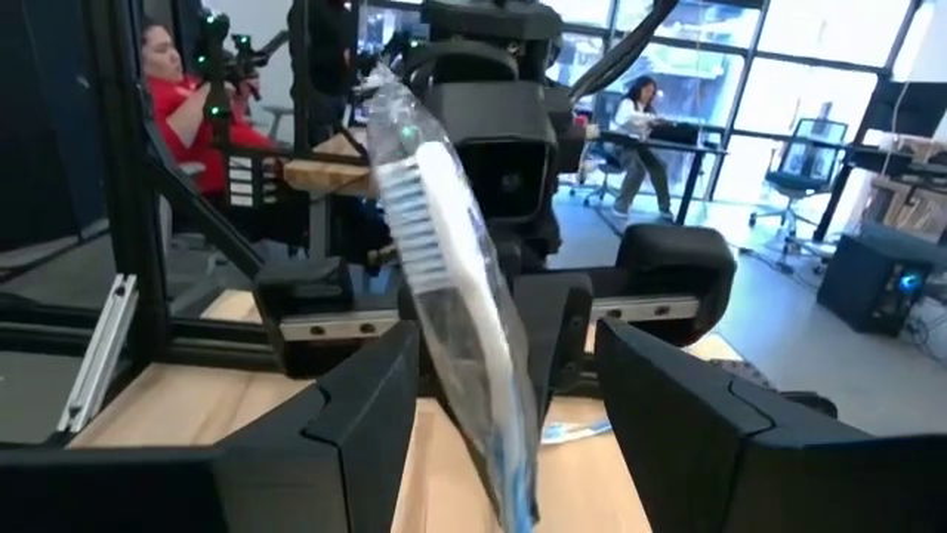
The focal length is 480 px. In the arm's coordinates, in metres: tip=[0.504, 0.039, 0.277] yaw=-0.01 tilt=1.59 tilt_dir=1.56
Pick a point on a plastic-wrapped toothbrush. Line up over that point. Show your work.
Plastic-wrapped toothbrush: at (435, 222)
Spot straight below the gripper: (499, 480)
Gap right in the image ≈ -0.021 m
Gap up in the image ≈ 0.010 m
Image right, in the arm's axes = (cos(yaw), sin(yaw)) = (cos(-0.01), sin(-0.01)) = (1.000, -0.010)
Image up, in the arm's axes = (-sin(yaw), cos(yaw)) = (0.010, 1.000)
Move = gap right × image right + gap up × image up = -0.021 × (1.000, -0.010) + 0.010 × (0.010, 1.000) = (-0.021, 0.010) m
New position = tip + move = (0.504, 0.039) + (-0.021, 0.010) = (0.483, 0.049) m
Distance to move = √((-0.021)² + 0.010²) = 0.023 m
Lined up before the move (within 0.02 m)? 0.023 ≥ 0.02, so no
